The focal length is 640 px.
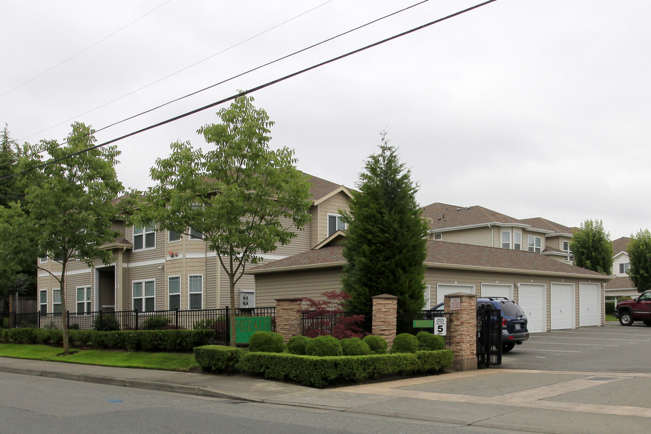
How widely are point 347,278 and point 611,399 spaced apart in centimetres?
899

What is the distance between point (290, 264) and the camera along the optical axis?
1000 inches

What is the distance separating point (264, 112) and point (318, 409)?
352 inches

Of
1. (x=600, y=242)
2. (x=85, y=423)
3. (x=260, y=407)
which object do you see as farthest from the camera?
(x=600, y=242)

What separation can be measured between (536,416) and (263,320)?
32.6ft

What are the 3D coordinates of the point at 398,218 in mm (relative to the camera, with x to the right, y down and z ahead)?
(2114, 57, 18556)

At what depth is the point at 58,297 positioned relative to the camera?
38697mm

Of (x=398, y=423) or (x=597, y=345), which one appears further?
(x=597, y=345)

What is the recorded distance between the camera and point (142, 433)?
9130mm

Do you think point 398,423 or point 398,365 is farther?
point 398,365

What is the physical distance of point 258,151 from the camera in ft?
56.7

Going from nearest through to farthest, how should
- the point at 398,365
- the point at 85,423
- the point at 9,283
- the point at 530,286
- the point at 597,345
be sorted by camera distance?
the point at 85,423
the point at 398,365
the point at 597,345
the point at 530,286
the point at 9,283

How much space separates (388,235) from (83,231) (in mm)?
12646

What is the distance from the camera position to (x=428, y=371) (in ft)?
53.6

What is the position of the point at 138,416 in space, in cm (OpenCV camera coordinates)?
(-314, 335, 1067)

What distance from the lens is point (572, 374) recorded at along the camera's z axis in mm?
15963

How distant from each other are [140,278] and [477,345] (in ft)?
64.0

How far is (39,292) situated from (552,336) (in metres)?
30.9

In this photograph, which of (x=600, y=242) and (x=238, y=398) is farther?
(x=600, y=242)

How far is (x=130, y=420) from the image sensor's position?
10.2 metres

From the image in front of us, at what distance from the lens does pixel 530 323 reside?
1145 inches

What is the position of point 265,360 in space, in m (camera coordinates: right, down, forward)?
(-1.45, 3.49, 15.49)

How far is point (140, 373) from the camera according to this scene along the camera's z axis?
17.7 m
